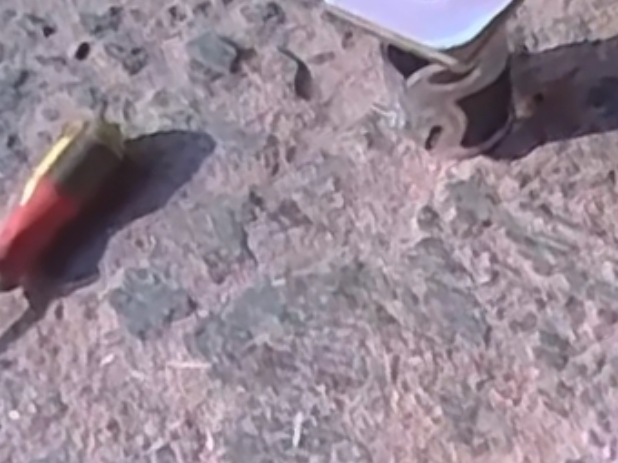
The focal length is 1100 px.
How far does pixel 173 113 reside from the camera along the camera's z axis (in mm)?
662

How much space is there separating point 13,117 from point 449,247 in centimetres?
27.0

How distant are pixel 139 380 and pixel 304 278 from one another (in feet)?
0.316

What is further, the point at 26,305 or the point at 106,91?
the point at 106,91

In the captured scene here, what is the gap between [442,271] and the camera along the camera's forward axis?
0.587m

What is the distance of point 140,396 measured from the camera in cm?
56.8

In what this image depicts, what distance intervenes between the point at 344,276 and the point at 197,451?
0.115 meters

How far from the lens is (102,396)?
1.872 ft

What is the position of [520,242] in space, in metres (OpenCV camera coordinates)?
(0.115, 0.006, 0.591)

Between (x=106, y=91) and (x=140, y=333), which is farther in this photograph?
(x=106, y=91)

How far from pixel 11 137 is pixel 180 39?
114 millimetres

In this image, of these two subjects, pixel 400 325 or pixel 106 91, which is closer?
pixel 400 325

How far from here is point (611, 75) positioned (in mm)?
642

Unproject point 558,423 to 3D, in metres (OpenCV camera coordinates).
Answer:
(0.123, 0.095, 0.539)

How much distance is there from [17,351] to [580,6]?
384 mm

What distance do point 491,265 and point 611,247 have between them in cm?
6.7

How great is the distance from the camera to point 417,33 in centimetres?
52.6

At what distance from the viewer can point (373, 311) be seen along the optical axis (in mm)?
576

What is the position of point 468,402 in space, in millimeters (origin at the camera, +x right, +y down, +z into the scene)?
(79, 84, 547)

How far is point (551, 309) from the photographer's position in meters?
0.570

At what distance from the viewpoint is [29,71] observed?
689 mm
